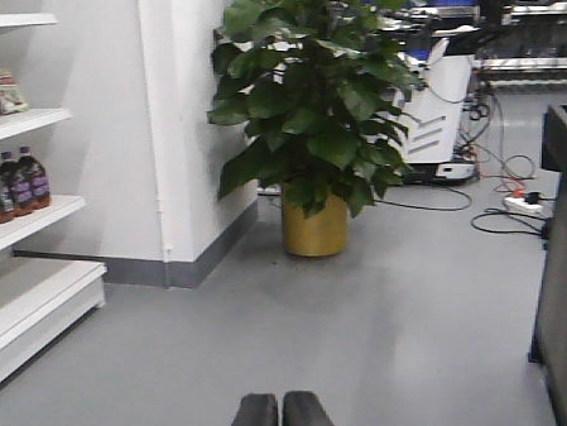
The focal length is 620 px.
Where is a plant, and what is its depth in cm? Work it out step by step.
Pixel: (310, 70)
Edges: (212, 108), (399, 108)
Apparent span = 399 - 212 = 187 px
Actual span: about 75.6 cm
Distance = focal length * actual span / apparent span = 620 * 75.6 / 187 = 250.7 cm
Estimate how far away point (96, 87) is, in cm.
235.9
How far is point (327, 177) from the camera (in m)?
2.58
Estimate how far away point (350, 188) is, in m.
2.60
